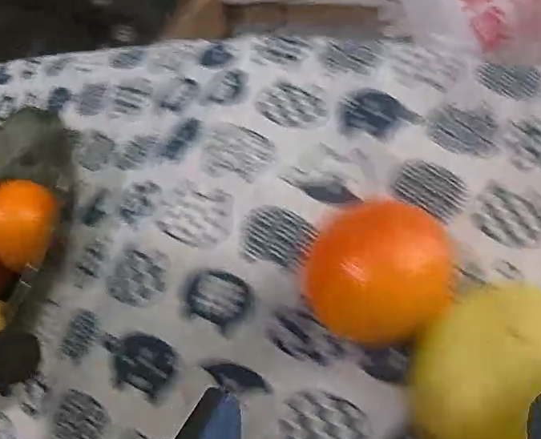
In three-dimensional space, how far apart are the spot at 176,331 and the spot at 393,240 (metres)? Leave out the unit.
0.126
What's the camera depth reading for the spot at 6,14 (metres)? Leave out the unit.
0.750
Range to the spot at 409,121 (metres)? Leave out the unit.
0.279
